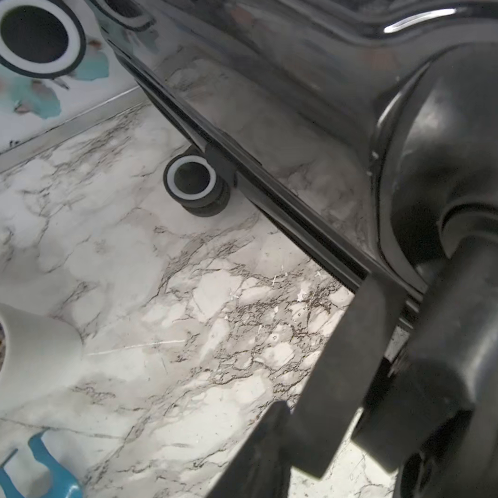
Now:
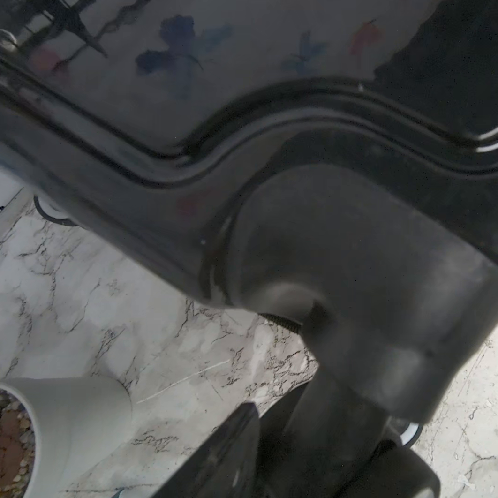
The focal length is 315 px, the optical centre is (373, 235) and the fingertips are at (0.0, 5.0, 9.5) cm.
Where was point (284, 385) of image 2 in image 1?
[226, 375]
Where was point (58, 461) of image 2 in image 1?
[10, 385]
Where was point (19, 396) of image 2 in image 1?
[0, 318]
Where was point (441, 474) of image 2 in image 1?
[334, 488]
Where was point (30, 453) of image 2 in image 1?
out of view
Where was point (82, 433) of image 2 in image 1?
[35, 367]
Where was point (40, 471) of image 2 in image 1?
out of view
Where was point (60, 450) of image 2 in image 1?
[16, 376]
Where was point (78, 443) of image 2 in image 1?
[29, 375]
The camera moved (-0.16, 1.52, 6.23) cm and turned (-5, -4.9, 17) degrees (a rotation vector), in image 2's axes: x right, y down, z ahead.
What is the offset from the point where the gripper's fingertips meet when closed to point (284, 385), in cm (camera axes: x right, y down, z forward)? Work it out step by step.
Match in image 1: (226, 375)
Lens distortion: small, but non-square pixels can throw off triangulation
Estimated depth ≈ 28.0 cm
Right of the camera ≈ -7.9 cm
Down from the camera ≈ 12.5 cm
Offset = (right, down, depth) − fingertips = (-7.9, 12.5, 28.0) − (0.0, 5.0, 9.5) = (-7.9, 7.5, 18.5) cm
Between the fingers? no
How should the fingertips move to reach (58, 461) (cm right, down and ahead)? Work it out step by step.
Match in image 1: (10, 385)
Lens distortion: small
With the camera's turn undone = (10, 385) rotated by (5, 4.9, -17) degrees = (128, 425)
Parallax in x = 128 − 58 = 70 px
Pixels from centre = 128 − 373 = -245 px
Depth = (focal length × move right − pixels from centre × move ahead) ÷ parallax = (315 × (-0.16) − (-245) × 6.23) ÷ 70 = (-50.4 − (-1526.35)) ÷ 70 = 1475.95 ÷ 70 = 21.1 cm
Right of the camera ≈ -21.2 cm
Down from the camera ≈ 14.2 cm
Offset = (right, down, depth) − fingertips = (-21.2, 14.2, 21.1) − (0.0, 5.0, 9.5) = (-21.2, 9.2, 11.6) cm
Between the fingers? no
